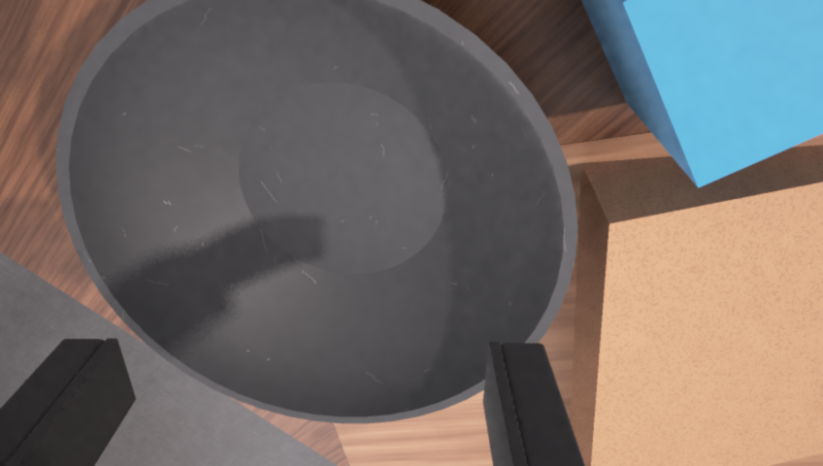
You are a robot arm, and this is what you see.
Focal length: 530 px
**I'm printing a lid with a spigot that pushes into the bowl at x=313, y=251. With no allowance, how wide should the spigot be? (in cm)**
about 12 cm

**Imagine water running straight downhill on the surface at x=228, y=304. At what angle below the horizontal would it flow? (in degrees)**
about 48 degrees

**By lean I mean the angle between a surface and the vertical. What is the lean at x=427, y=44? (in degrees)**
about 38 degrees

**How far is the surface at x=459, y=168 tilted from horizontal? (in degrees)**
about 35 degrees

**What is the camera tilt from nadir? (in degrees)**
about 32 degrees

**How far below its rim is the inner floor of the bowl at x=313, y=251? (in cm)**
about 3 cm

